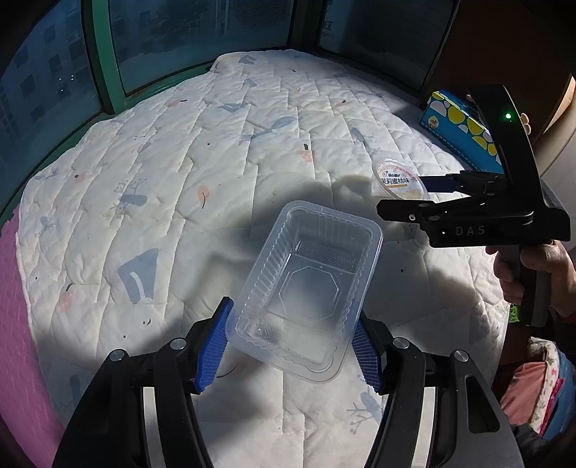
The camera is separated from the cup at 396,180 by 7.6 inches.
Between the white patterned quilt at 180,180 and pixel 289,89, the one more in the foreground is the white patterned quilt at 180,180.
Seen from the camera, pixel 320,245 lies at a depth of 5.6 inches.
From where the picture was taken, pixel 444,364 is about 2.4 inches away.
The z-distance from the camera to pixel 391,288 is 7.0 inches.
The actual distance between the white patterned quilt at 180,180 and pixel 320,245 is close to 6.6 inches.
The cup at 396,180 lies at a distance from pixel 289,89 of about 11.6 inches.
